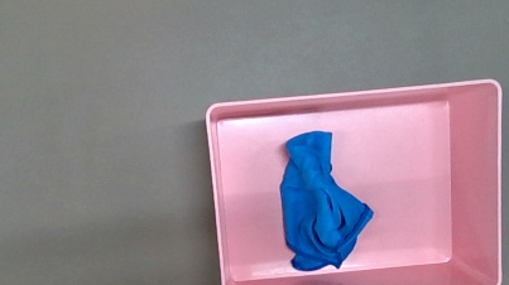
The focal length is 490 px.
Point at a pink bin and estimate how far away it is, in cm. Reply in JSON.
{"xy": [416, 150], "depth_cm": 61.9}
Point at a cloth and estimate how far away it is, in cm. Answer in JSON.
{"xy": [323, 217], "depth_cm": 57.8}
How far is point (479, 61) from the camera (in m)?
0.601
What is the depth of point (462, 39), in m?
0.597
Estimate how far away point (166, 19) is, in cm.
59.5
